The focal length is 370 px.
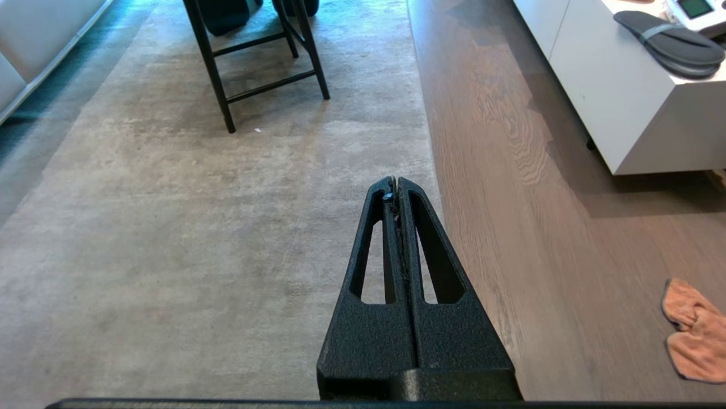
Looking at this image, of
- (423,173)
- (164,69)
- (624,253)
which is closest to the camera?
(624,253)

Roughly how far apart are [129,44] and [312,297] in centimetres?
181.6

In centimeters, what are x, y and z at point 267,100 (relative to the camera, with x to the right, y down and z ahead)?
(-39.5, -45.9, 151.1)

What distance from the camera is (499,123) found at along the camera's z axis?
134.4 centimetres

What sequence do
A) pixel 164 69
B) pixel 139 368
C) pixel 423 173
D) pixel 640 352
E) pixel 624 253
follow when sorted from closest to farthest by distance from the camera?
pixel 640 352
pixel 139 368
pixel 624 253
pixel 423 173
pixel 164 69

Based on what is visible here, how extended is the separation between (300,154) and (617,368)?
1.10m

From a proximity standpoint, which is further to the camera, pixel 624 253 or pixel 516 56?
pixel 516 56

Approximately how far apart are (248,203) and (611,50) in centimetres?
115.5

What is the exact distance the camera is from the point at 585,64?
1.13 metres

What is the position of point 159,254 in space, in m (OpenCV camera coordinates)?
(-0.615, 0.129, 1.102)

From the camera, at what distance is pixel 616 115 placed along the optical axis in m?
0.99

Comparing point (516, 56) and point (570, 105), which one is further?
point (516, 56)

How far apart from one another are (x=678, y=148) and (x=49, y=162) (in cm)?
207.4

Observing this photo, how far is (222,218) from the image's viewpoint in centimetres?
116.6

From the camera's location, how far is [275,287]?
3.321 ft

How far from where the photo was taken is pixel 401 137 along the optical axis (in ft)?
4.36

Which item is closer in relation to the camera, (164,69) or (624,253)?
(624,253)

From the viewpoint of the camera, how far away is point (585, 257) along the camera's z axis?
99.6 cm

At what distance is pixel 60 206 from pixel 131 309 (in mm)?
552

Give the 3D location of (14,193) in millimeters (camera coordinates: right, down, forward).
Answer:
(-1250, -66, 1303)

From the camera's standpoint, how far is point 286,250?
1.08m

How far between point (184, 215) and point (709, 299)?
148.9 centimetres

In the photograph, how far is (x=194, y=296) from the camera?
3.327 ft
